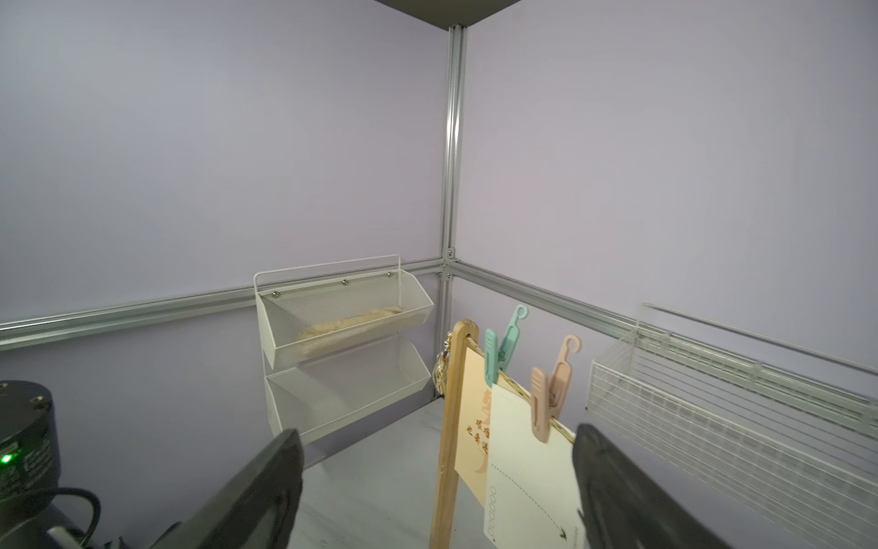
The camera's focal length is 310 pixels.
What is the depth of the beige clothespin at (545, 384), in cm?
22.8
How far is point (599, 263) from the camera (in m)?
0.562
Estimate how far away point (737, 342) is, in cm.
42.9
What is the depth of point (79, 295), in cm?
45.0
